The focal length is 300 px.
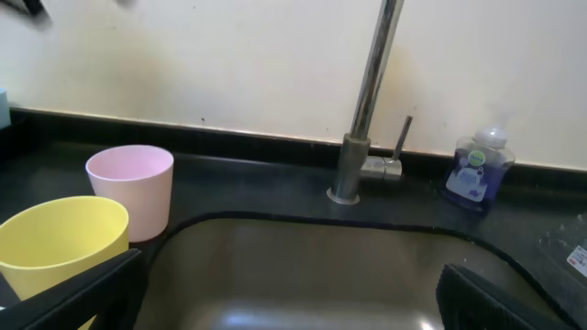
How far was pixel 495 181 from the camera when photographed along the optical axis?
0.427 m

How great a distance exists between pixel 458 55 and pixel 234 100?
343mm

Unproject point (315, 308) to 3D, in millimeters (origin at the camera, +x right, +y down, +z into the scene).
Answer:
(33, 198, 422)

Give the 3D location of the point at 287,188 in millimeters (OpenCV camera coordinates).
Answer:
(-6, 29, 432)

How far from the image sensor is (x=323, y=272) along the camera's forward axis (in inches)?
16.15

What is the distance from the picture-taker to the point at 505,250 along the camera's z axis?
0.374m

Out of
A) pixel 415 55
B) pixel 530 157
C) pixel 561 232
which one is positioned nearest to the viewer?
pixel 561 232

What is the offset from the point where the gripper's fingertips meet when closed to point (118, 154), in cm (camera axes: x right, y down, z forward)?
(-17.9, -4.9, 21.1)

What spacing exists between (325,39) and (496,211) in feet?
1.191

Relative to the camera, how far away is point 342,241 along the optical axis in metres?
0.391

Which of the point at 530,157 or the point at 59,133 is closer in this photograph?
the point at 59,133

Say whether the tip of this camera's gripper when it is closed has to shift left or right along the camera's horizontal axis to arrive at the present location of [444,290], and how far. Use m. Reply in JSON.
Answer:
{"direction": "right", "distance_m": 0.048}

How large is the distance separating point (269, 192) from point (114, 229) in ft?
0.691

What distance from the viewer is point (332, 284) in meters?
0.419

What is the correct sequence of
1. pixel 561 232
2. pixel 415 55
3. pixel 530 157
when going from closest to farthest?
pixel 561 232 → pixel 415 55 → pixel 530 157

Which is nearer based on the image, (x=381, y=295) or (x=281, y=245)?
(x=281, y=245)

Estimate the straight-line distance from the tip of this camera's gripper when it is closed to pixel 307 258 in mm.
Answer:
316

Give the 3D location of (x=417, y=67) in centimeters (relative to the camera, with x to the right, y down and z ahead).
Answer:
(18.9, -15.1, 45.0)

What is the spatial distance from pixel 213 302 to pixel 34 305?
36.2 centimetres

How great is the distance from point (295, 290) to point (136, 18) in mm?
434

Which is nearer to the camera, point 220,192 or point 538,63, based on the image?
point 220,192

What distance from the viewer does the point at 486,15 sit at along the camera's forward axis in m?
0.423

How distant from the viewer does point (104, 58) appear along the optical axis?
16.90 inches

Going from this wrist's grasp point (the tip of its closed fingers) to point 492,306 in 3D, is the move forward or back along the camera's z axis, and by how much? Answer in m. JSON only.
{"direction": "back", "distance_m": 0.024}

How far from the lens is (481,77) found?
0.460 meters

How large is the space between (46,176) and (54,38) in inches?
7.59

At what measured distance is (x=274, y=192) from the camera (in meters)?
0.422
